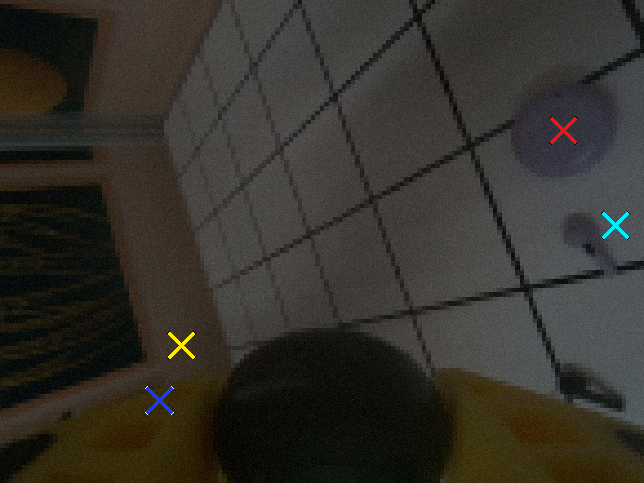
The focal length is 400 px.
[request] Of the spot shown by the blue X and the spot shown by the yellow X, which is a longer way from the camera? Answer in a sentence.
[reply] Of the spot shown by the blue X and the spot shown by the yellow X, the more remote from the camera is the spot shown by the yellow X.
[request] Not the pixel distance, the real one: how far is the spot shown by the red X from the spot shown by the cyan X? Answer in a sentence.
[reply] The distance of the spot shown by the red X from the spot shown by the cyan X is about 5.9 centimetres.
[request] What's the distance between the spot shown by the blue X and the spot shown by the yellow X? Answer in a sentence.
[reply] The vector from the spot shown by the blue X to the spot shown by the yellow X has a length of 64.2 centimetres.
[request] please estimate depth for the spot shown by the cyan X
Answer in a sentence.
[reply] Along the camera's viewing axis, the spot shown by the cyan X is 21.0 centimetres out.
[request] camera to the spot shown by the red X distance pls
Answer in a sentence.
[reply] Measured from the camera, the spot shown by the red X is 20.3 centimetres away.
